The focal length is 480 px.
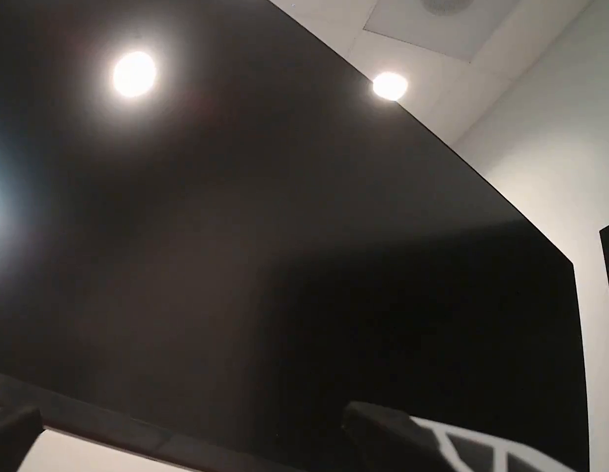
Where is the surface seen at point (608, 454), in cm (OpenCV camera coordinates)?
(102.9, 69.6, 154.5)

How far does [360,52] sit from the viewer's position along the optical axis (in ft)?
8.445

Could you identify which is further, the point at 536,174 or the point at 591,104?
the point at 536,174

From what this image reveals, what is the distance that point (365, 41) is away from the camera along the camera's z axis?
2.517 m

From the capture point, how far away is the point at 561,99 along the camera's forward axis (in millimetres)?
2303

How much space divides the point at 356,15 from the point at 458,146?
1.100m

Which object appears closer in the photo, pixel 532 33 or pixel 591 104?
pixel 591 104

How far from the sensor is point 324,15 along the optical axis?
2372 mm

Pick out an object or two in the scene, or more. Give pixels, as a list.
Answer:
- wide curved black monitor screen [47,140]

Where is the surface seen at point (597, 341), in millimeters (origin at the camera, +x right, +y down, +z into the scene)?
(1056, 360, 1751)

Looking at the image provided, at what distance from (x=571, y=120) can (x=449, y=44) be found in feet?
2.306

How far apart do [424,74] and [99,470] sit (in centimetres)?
262.4

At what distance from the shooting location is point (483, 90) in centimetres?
275.4

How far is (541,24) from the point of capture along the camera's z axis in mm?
2359

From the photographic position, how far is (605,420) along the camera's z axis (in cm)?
160.9

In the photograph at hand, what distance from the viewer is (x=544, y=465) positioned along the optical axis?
79 millimetres

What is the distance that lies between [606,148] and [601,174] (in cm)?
10.6
